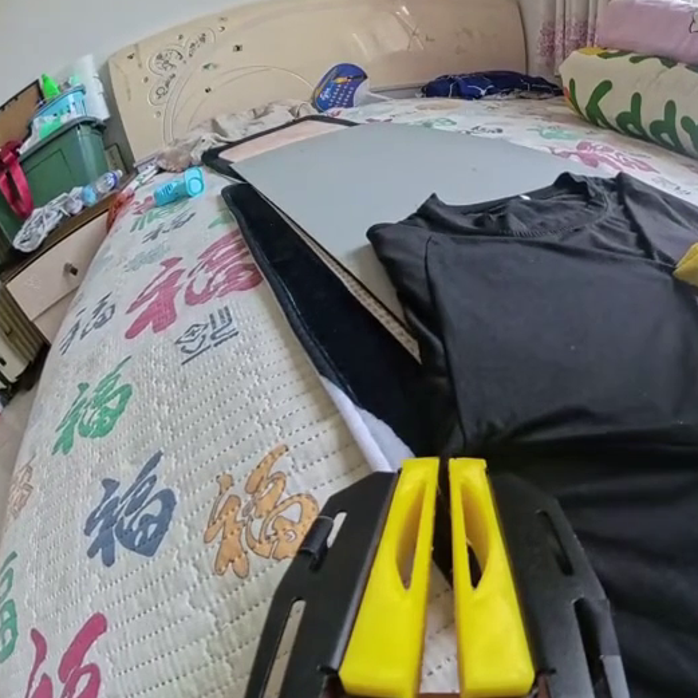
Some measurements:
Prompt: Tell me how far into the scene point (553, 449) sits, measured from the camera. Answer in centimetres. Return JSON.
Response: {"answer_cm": 19.9}

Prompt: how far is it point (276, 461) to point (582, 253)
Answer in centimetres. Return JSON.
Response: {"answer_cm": 35.3}

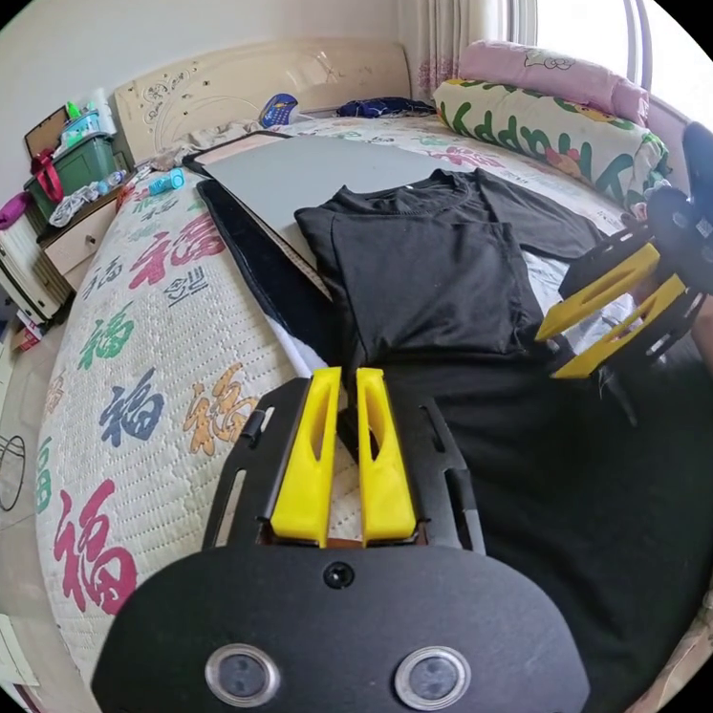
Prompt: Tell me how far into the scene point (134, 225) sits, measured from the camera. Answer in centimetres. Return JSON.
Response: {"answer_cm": 60.8}

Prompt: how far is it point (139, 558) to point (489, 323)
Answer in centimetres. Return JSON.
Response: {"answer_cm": 40.4}

